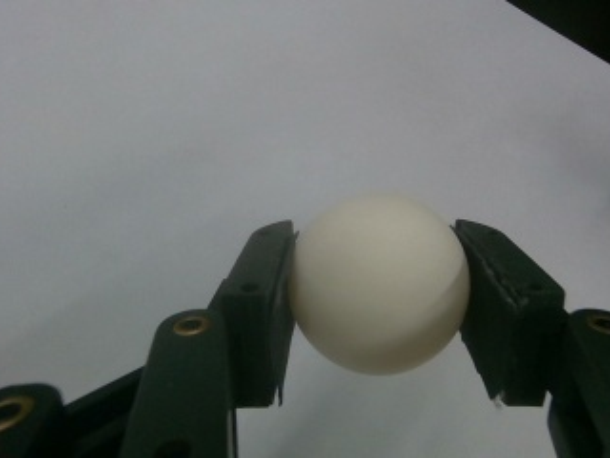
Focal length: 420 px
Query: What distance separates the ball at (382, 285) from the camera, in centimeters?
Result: Approx. 6.8 centimeters
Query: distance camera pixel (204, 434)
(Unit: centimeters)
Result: Approx. 5.1 centimeters
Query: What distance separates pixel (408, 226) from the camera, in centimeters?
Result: Approx. 7.1 centimeters
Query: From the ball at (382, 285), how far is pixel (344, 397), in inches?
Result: Approx. 4.4 inches
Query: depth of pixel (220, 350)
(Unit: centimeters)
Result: Approx. 6.7 centimeters
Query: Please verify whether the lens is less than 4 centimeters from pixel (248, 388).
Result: No
